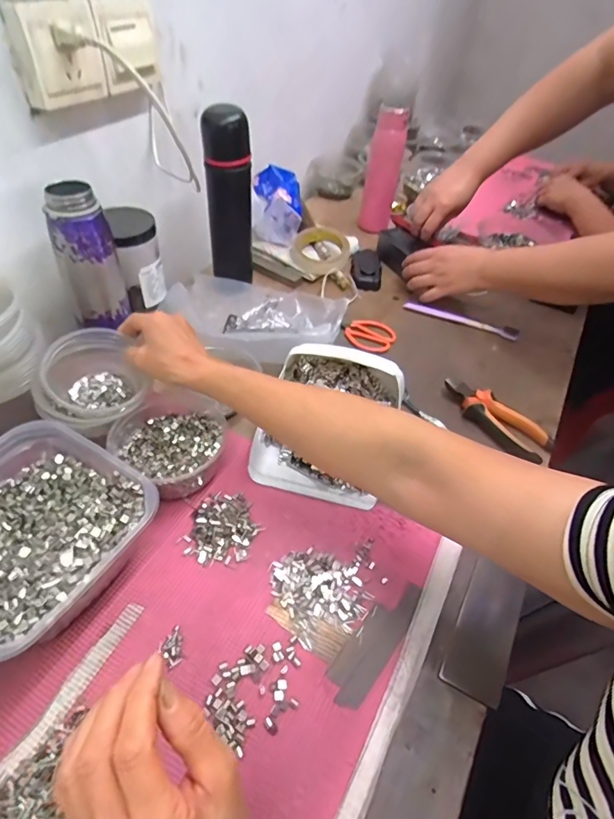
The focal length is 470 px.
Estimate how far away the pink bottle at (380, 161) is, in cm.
90.2
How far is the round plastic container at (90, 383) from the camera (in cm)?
50.1
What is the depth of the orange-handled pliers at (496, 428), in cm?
60.3
